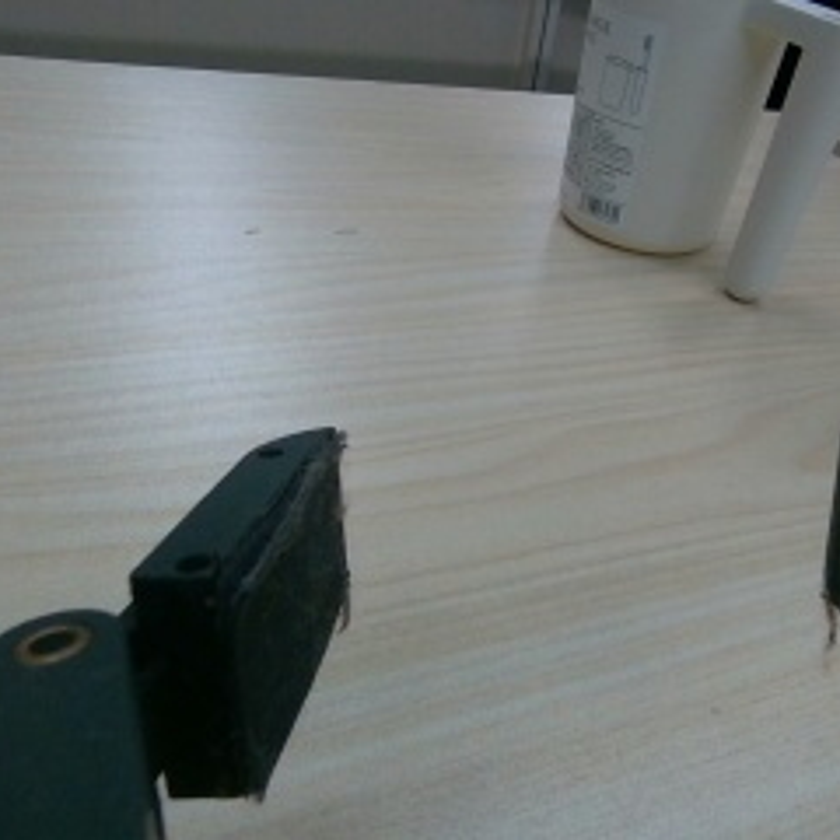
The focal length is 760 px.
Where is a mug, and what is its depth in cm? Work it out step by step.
Location: (663, 120)
Endpoints: (584, 67), (821, 169)
Size in the image = √((821 - 584)² + (169 - 67)²) = 258 px
Real size ≈ 9.4 cm
Distance from the camera = focal length · real size / size in the image = 760 · 9.4 / 258 = 27.7 cm
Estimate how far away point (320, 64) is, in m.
1.512
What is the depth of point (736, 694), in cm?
14.8
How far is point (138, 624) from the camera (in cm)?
6.5
